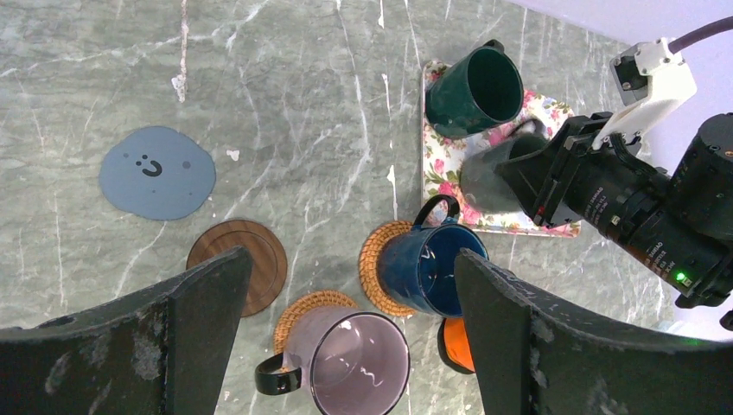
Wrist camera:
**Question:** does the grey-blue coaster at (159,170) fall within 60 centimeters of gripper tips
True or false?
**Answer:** true

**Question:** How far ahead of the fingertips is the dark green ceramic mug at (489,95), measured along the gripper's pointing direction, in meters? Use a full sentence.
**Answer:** The forward offset of the dark green ceramic mug at (489,95) from the gripper's fingertips along the tool axis is 0.323 meters.

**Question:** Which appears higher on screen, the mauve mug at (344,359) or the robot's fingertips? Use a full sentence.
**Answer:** The robot's fingertips are higher in the image.

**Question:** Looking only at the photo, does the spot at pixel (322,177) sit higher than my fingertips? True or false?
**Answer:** True.

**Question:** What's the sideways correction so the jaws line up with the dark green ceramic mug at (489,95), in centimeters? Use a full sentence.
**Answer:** Measured left/right from the fingertips, the dark green ceramic mug at (489,95) sits 15.7 centimeters to the right.

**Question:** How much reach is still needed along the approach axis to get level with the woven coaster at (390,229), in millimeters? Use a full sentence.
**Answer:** Projected onto the approach axis, the distance from the fingertips to the woven coaster at (390,229) comes to 171 millimeters.

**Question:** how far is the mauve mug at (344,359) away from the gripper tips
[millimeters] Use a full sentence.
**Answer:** The distance separating the mauve mug at (344,359) from the fingertips is 265 millimeters.

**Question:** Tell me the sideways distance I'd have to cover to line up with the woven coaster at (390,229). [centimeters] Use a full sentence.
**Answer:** Seen from the wrist camera, the woven coaster at (390,229) is offset from the fingertips by 3.3 centimeters to the right.

